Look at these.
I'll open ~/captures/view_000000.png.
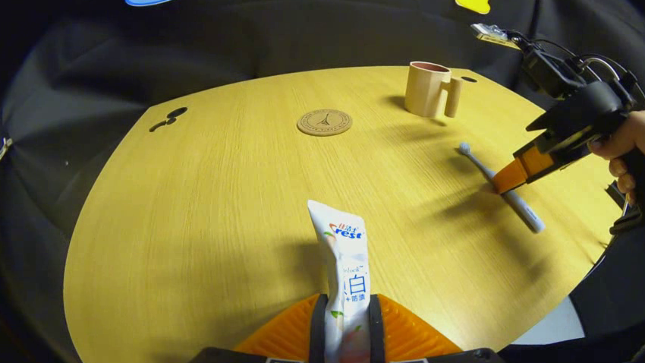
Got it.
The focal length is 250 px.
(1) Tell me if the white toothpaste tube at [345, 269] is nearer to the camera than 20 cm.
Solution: yes
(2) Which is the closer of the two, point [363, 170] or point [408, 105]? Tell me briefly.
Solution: The nearer one is point [363, 170].
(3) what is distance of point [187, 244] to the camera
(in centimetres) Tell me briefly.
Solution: The camera is 23.0 cm from point [187, 244].
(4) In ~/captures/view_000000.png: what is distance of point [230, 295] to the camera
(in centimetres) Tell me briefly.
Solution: 18.9 cm or so.
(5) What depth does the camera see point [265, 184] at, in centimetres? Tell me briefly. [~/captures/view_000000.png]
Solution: 29.2 cm or so.
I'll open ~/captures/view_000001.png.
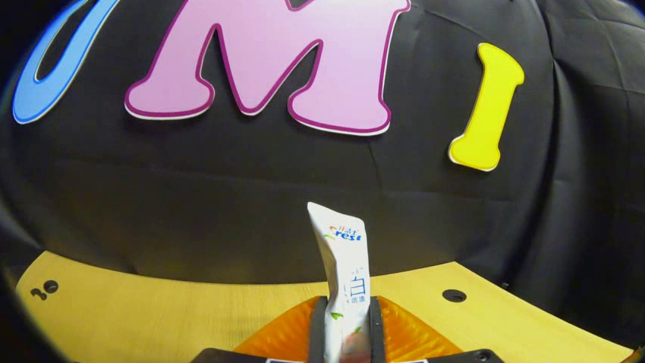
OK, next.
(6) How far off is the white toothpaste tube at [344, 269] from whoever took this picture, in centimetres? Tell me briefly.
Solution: Depth: 12.4 cm.
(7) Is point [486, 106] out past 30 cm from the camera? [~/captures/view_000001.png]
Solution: yes
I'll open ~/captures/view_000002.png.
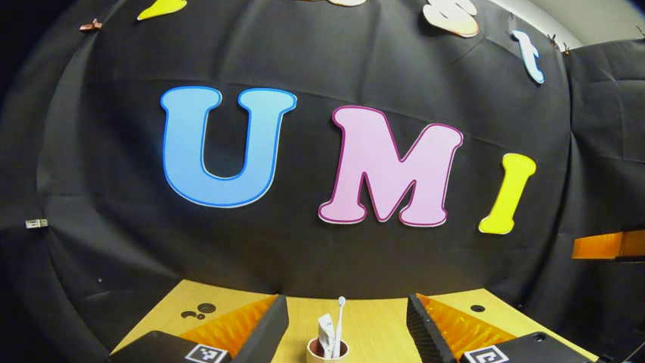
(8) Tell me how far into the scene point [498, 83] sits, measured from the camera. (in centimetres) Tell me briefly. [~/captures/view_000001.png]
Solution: I'd estimate 36.7 cm.
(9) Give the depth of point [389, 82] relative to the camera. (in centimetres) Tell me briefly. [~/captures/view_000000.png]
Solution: Looks like 53.6 cm.
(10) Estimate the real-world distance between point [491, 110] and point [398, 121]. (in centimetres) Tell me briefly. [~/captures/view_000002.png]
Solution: ~31.5 cm
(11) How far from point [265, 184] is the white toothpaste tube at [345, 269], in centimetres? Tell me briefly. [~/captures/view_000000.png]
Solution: About 19.1 cm.
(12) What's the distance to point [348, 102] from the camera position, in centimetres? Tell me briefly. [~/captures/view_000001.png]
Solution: It's roughly 31.2 cm from the lens.
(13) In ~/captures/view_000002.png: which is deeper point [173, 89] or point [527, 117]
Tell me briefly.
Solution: point [527, 117]
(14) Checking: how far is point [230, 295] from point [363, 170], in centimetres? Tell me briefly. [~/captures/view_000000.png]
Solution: It comes to 22.3 cm.
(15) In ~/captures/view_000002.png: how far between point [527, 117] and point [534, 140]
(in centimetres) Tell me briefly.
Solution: Roughly 9.5 cm in a straight line.
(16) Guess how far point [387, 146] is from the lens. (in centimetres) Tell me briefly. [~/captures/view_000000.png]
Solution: It's about 34.1 cm away.
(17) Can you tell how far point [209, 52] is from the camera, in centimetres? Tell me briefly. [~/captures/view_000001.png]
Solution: 24.0 cm.
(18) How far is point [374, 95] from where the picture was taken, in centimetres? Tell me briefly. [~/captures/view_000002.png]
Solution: Roughly 53.3 cm from the viewpoint.
